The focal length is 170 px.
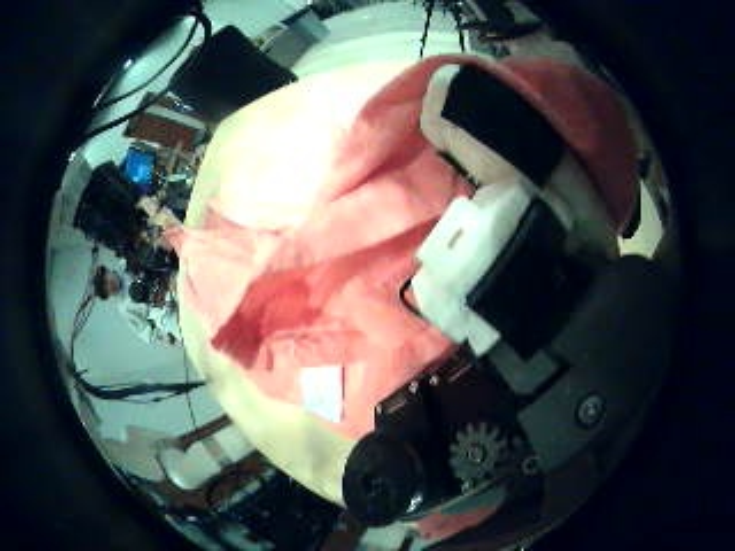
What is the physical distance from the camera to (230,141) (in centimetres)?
26.5

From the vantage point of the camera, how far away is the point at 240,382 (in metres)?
0.228

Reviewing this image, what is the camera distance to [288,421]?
0.596 ft

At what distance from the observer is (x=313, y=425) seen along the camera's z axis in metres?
0.166

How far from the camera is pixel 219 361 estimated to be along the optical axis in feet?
0.845
